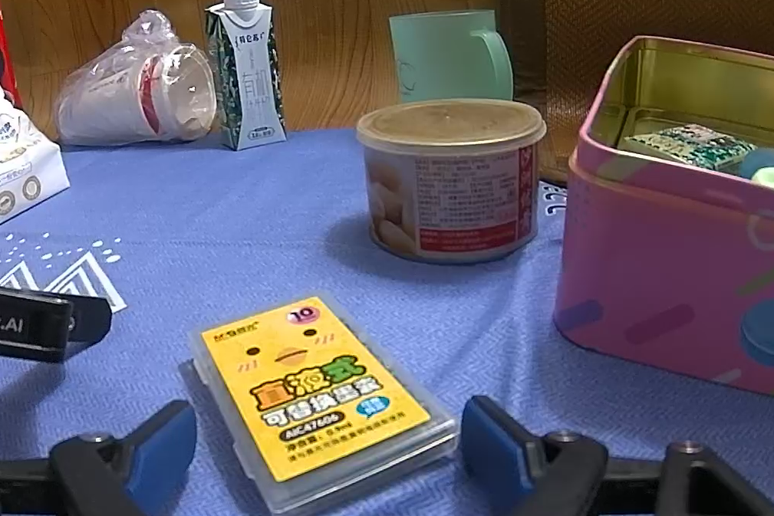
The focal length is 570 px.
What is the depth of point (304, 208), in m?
0.303
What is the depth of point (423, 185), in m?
0.221
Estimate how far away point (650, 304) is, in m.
0.152
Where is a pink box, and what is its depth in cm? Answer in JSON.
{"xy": [722, 278], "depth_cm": 13.3}
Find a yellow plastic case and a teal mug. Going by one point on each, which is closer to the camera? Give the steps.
Yellow plastic case: at (325, 420), depth ≈ 14.5 cm
Teal mug: at (449, 54), depth ≈ 36.1 cm
Compare the depths: 14.5 < 36.1
Answer: yellow plastic case
